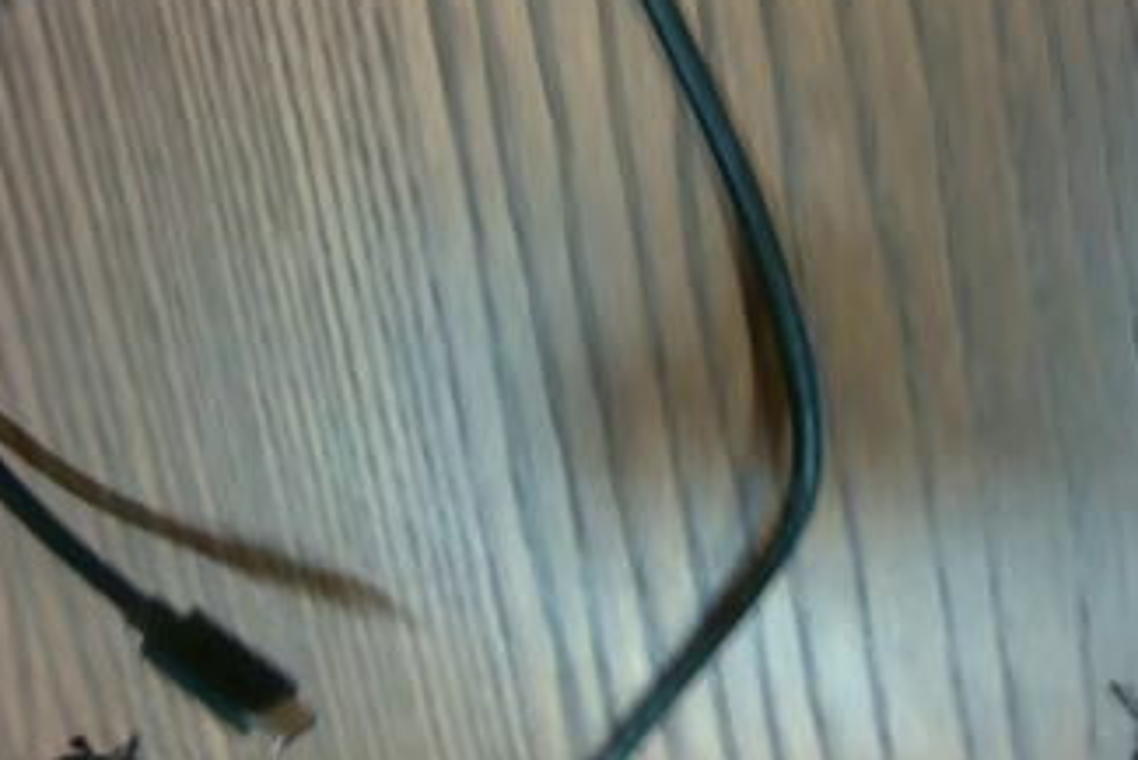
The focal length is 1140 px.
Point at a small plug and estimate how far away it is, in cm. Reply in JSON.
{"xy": [239, 688], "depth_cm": 20.0}
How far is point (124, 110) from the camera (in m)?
0.18
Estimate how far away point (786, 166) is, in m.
0.17
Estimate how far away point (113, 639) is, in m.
0.20
